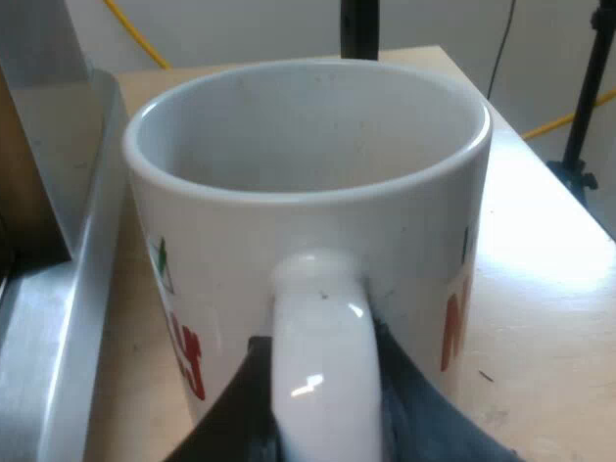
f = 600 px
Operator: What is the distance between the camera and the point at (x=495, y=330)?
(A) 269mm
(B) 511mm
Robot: A
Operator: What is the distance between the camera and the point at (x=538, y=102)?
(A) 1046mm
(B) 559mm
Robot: A
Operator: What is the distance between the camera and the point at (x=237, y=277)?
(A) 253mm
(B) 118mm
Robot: B
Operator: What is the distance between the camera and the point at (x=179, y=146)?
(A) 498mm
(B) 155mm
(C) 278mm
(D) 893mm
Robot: B
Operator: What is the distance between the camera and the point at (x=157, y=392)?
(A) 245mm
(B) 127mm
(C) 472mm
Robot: A
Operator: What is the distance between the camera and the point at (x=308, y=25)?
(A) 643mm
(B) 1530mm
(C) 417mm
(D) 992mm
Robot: D
